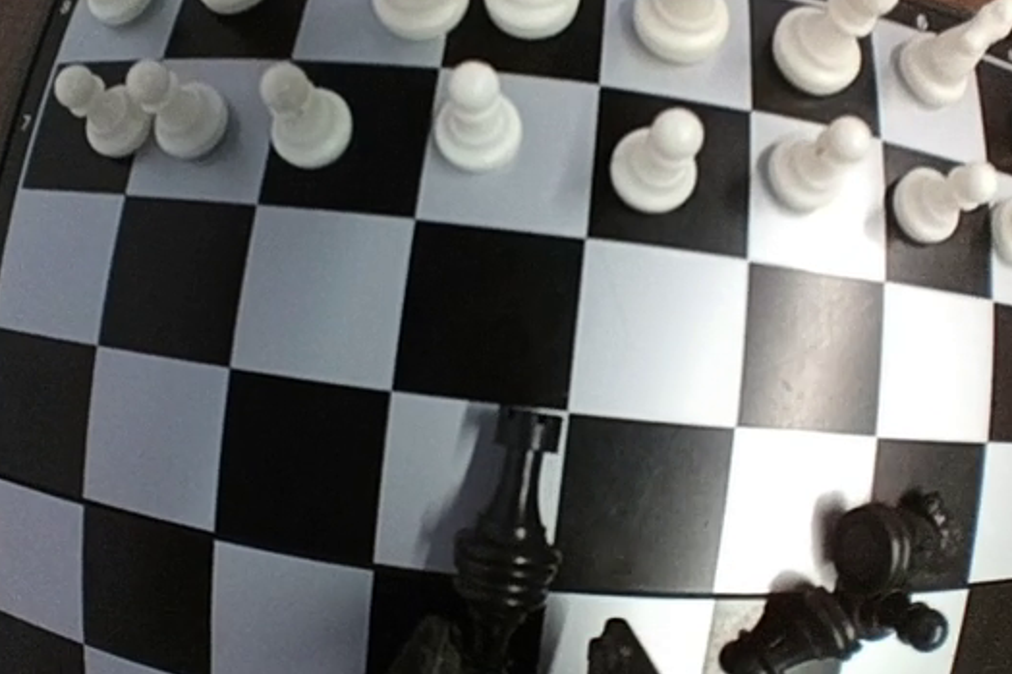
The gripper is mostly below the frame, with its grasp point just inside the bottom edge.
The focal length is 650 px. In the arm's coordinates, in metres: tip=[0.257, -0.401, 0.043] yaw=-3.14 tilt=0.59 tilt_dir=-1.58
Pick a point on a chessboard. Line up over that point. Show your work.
Chessboard: pixel (244, 360)
Spot straight below the gripper: (524, 618)
Offset right in the image: about -0.052 m
Offset up in the image: about 0.046 m
Image right, in the arm's axes = (cos(yaw), sin(yaw)) = (cos(-3.14), sin(-3.14)) = (-1.000, -0.002)
Image up, in the arm's axes = (-sin(yaw), cos(yaw)) = (0.002, -1.000)
Move = offset right * image right + offset up * image up = -0.052 * (-1.000, -0.002) + 0.046 * (0.002, -1.000) = (0.052, -0.046) m
Goal = tip + move = (0.257, -0.401) + (0.052, -0.046) = (0.309, -0.447) m
Length of the move = sqrt(0.052^2 + (-0.046)^2) = 0.069 m
Lined up before moving (within 0.02 m)? 0.069 >= 0.02, so no
